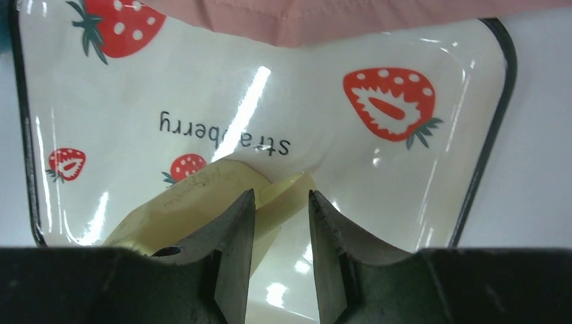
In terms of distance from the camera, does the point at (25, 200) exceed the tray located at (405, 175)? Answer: yep
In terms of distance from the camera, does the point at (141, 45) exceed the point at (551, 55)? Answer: yep
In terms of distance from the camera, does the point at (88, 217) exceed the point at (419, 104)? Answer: yep
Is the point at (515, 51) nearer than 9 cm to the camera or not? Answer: nope
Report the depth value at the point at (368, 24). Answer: ~16.9 cm
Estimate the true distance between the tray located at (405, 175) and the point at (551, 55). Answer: ~10.4 cm
